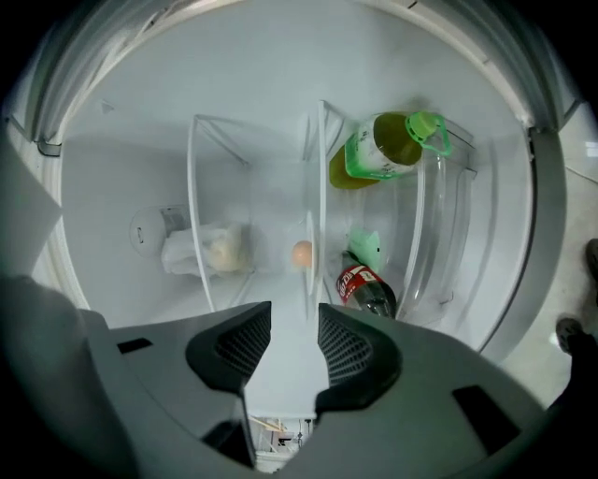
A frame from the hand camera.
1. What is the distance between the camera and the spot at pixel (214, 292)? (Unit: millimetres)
380
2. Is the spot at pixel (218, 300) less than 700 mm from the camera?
Yep.
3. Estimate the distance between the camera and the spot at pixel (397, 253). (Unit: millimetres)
434
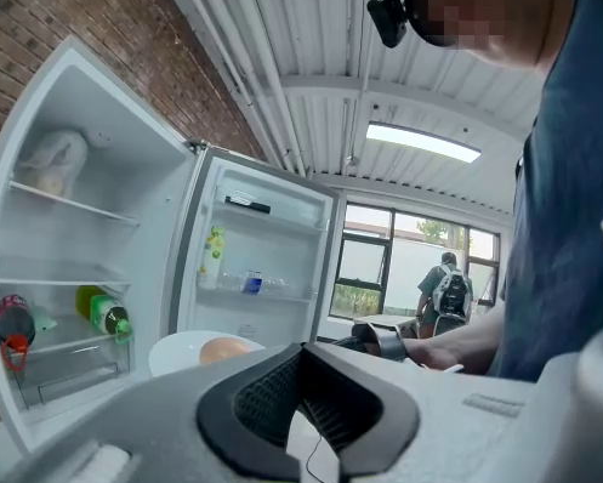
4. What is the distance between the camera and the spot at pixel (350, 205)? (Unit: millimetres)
3528
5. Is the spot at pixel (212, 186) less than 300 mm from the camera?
Nope.
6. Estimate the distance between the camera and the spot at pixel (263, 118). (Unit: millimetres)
1713
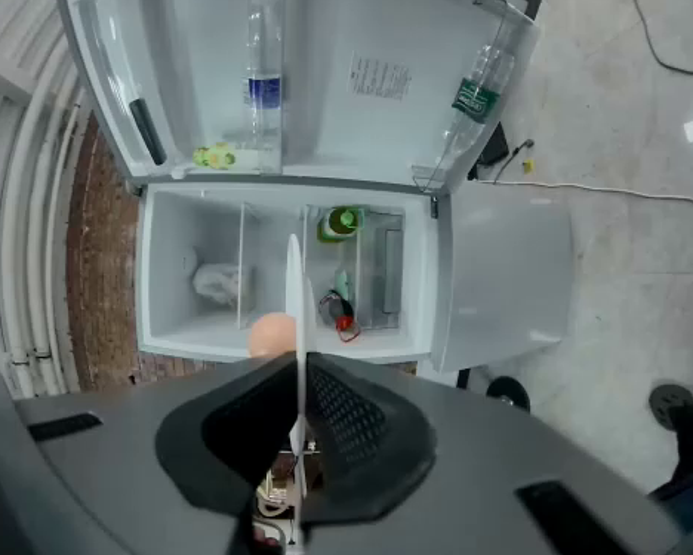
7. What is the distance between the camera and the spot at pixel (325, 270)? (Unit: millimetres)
962
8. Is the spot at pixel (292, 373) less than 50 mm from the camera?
Nope.
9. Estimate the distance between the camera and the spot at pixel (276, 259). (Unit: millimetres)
926
